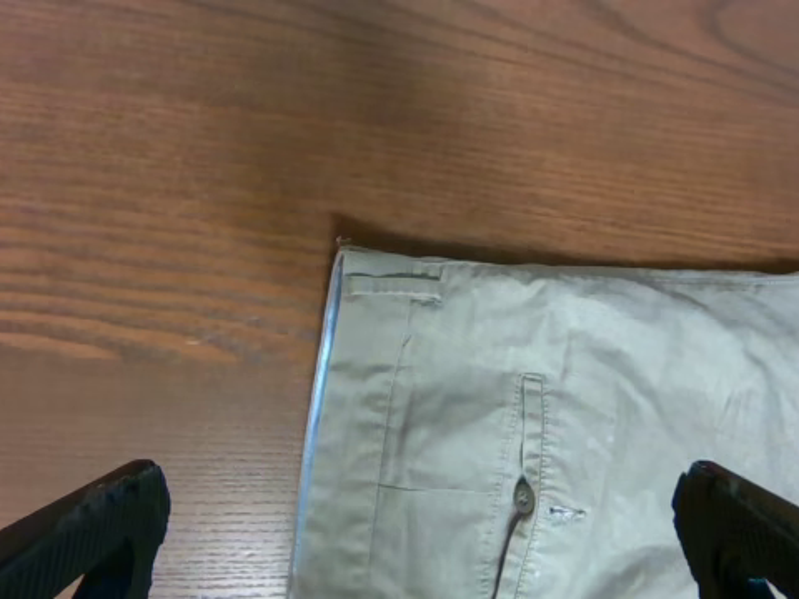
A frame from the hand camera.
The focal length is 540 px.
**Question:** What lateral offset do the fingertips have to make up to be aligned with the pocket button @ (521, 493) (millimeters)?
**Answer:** right: 52

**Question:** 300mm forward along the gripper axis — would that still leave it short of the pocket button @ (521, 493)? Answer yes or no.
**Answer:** no

